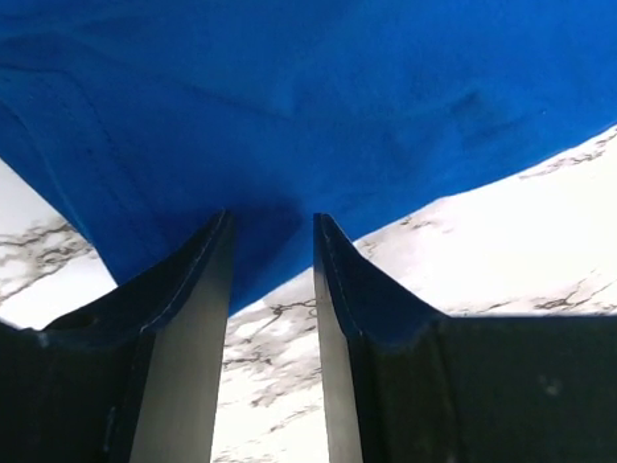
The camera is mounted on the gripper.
Compared with the fingertips, the blue cloth seen at column 279, row 28 sits off to the side by 0.2 centimetres right.
Along the tool axis, the blue cloth seen at column 279, row 28 sits beyond the tool tip by 2.9 centimetres.
